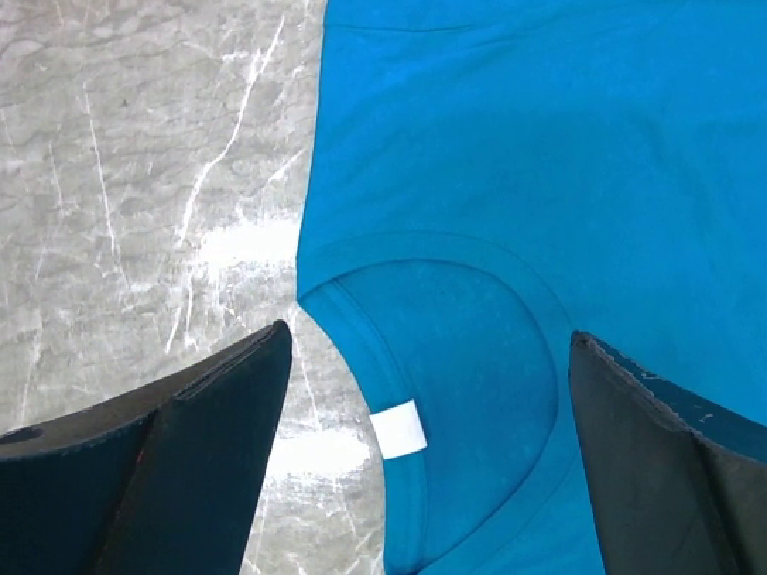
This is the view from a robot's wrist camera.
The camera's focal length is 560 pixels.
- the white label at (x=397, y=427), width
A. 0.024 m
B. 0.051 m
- A
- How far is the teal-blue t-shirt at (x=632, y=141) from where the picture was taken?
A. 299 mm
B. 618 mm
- A
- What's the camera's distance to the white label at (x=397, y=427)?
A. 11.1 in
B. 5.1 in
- A
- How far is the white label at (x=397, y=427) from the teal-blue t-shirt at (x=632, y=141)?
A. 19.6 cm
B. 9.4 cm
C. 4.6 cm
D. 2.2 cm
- A
